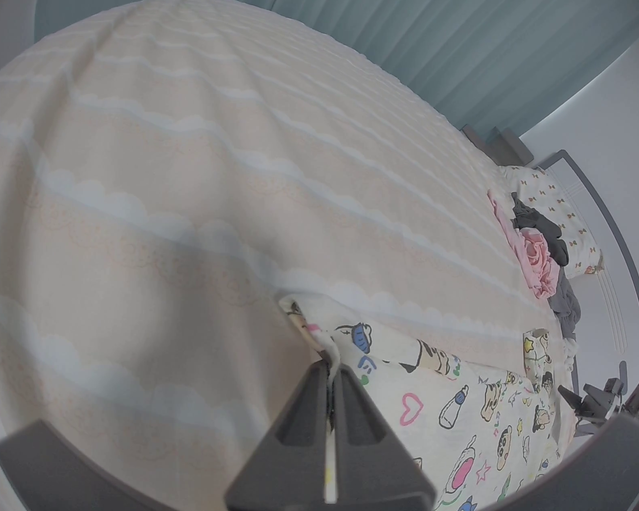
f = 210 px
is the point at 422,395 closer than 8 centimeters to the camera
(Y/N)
N

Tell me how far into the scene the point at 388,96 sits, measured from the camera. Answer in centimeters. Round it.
Approximately 41 centimeters

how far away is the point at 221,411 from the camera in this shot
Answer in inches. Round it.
Approximately 3 inches

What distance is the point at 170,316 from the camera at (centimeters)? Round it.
Approximately 8 centimeters

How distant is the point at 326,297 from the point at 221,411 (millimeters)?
Approximately 73 millimeters

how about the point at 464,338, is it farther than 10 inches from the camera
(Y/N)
N

